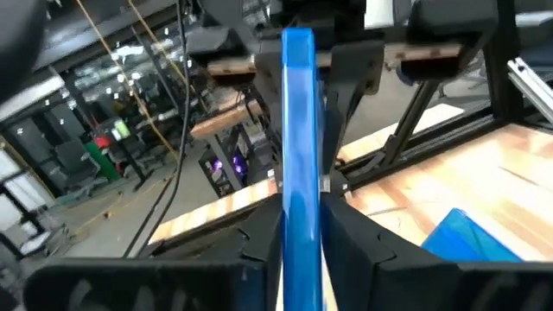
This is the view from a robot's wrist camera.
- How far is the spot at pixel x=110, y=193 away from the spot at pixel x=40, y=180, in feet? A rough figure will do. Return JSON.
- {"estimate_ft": 3}
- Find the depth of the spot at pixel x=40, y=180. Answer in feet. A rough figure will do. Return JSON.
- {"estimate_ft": 13}
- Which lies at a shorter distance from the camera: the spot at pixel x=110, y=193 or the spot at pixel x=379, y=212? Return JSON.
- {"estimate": "spot at pixel x=379, y=212"}
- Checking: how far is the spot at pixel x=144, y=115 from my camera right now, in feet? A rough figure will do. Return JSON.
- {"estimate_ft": 13}
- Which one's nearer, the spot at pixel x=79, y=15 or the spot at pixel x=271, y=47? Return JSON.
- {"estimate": "spot at pixel x=271, y=47"}
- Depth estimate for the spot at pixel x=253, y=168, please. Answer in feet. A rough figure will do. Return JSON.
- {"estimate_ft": 8}
